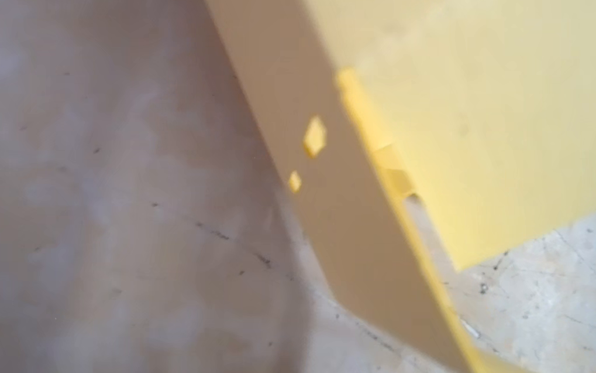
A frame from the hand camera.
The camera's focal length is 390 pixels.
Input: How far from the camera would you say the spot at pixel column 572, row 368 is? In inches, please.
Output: 5.8 inches.
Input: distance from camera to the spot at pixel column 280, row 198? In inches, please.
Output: 6.8 inches.
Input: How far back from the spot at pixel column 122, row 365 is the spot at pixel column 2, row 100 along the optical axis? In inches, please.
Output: 1.0 inches.
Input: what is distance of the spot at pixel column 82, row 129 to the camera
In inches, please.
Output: 7.4 inches.
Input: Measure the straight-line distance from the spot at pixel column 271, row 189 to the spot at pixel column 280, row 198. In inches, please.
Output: 0.2 inches.
